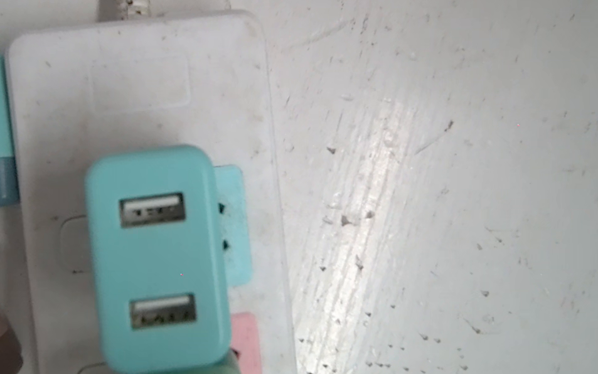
From the viewpoint of this photo, point (372, 204) is 17 centimetres away.
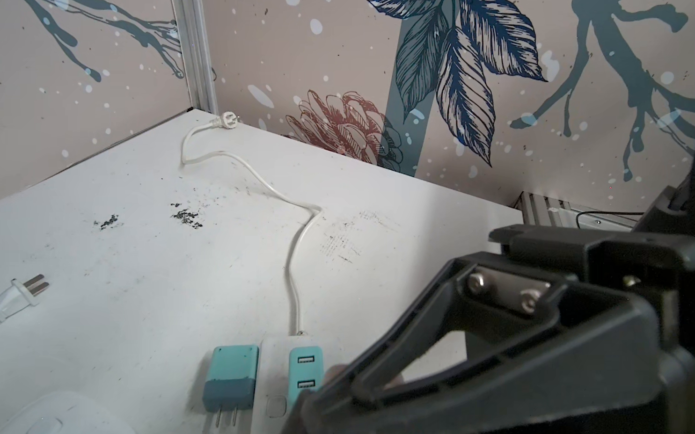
From the viewpoint of this photo, point (669, 356) is 7 centimetres away.
